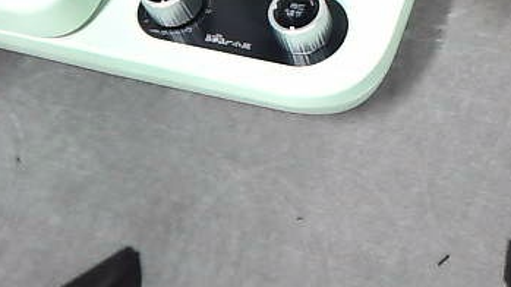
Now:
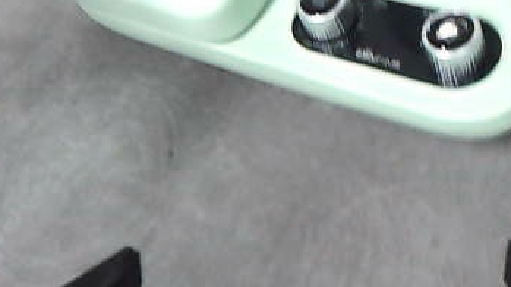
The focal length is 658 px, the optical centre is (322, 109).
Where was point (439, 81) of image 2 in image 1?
[291, 60]
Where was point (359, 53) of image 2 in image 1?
[209, 38]
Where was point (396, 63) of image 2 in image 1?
[247, 45]
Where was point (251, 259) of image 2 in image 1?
hidden
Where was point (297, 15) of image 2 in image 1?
[142, 3]
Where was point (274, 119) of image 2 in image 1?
[130, 112]
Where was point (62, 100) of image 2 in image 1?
out of view
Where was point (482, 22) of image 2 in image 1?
[327, 0]
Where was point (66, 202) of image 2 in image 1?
out of view
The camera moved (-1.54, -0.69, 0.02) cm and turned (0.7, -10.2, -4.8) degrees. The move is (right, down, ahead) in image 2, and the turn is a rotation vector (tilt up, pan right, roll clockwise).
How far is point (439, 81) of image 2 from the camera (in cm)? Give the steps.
Match in image 1: (291, 60)
Lens distortion: small
With the camera's turn undone = (291, 60) rotated by (-0.7, 10.2, 4.8) degrees = (412, 70)
Parallax in x = 412 − 439 = -27 px
Pixels from centre = 412 − 322 = 90 px
Depth = (focal length × move right − pixels from centre × move ahead) ÷ parallax = (658 × (-1.54) − 90 × 0.02) ÷ (-27) = (-1013.32 − 1.8) ÷ (-27) = -1015.12 ÷ (-27) = 37.6 cm
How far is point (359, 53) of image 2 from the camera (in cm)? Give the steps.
Match in image 1: (209, 38)
Lens distortion: small
With the camera's turn undone = (209, 38) rotated by (-0.7, 10.2, 4.8) degrees = (333, 43)
Parallax in x = 333 − 359 = -26 px
Pixels from centre = 333 − 322 = 11 px
Depth = (focal length × move right − pixels from centre × move ahead) ÷ parallax = (658 × (-1.54) − 11 × 0.02) ÷ (-26) = (-1013.32 − 0.22) ÷ (-26) = -1013.54 ÷ (-26) = 39.0 cm
